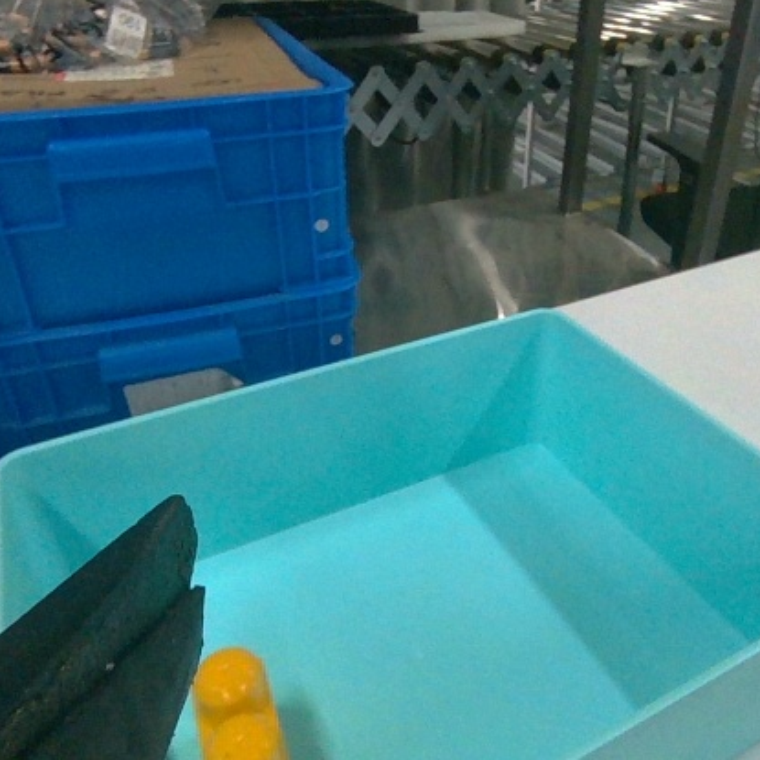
In the pointing direction, the distance still to close between the jaws and the yellow brick at (237, 705) is 0.097 m.
Aligning the TCP with the yellow brick at (237, 705) requires a shift to the left.
The up/down move of the end effector in its own frame that lines it up with the yellow brick at (237, 705) is 0.195 m down.
